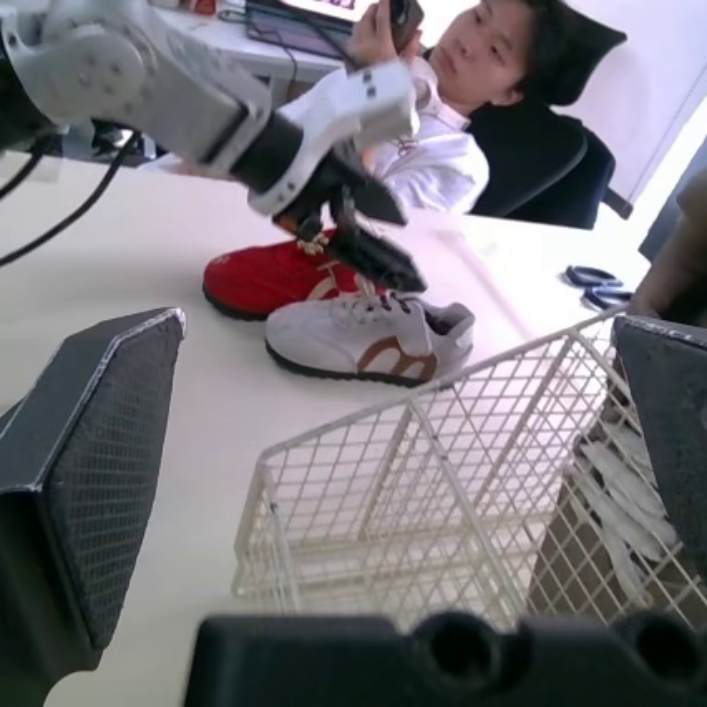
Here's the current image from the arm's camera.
The white shoe at (x=352, y=337) measures 7 centimeters across.
The white shoe at (x=352, y=337) and the red shoe at (x=249, y=282) sit about 10 centimeters from each other.
The longest side of the white shoe at (x=352, y=337) is approximately 17 centimeters.
The distance between the camera and the red shoe at (x=249, y=282) comes out to 53 centimeters.
